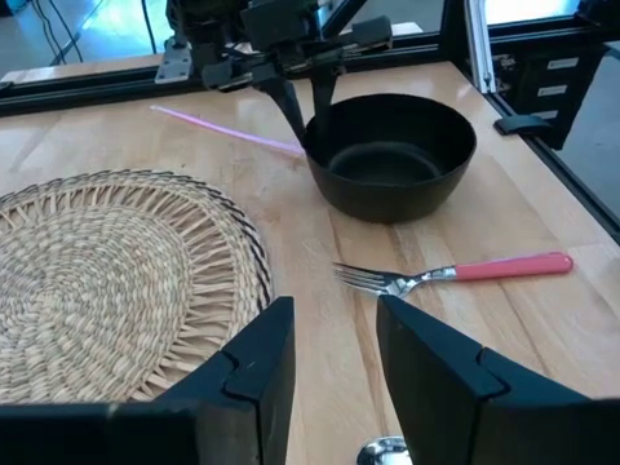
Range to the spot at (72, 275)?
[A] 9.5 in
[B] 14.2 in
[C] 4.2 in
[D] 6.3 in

B

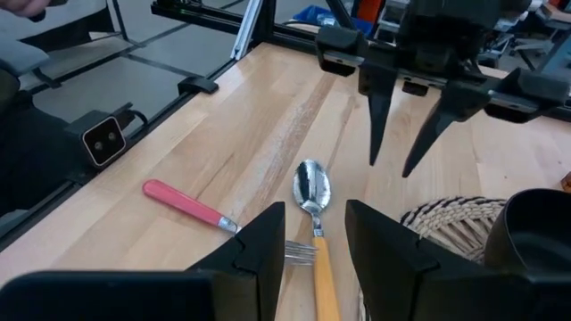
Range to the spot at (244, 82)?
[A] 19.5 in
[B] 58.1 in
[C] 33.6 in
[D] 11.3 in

A

